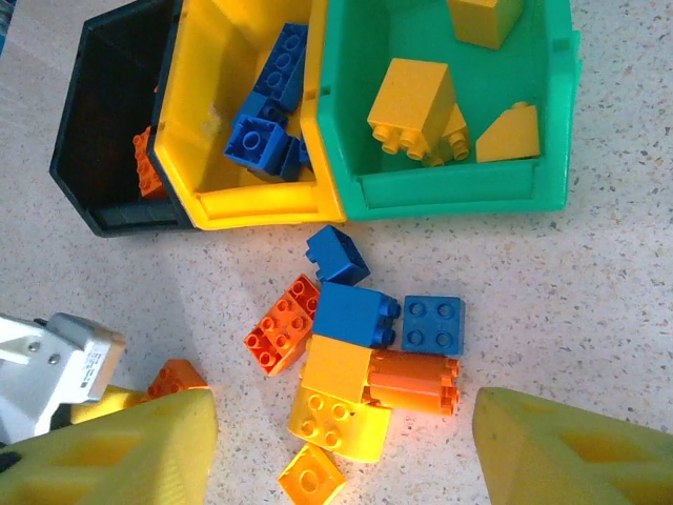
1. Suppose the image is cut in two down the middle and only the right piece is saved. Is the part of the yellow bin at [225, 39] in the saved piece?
no
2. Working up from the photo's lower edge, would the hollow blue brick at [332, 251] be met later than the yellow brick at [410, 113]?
no
